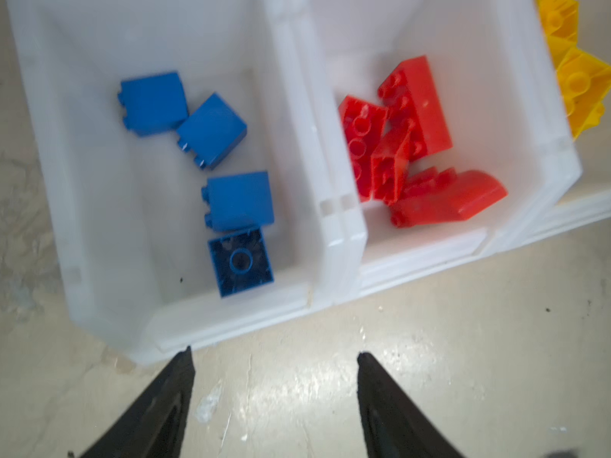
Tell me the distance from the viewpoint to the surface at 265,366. About 18.7 cm.
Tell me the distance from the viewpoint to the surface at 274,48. About 11.8 cm.
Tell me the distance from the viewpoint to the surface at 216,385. About 17.8 cm.
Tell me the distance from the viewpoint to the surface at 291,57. About 11.6 cm.
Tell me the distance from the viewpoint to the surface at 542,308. About 24.0 cm.
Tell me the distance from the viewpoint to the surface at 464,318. About 22.3 cm.
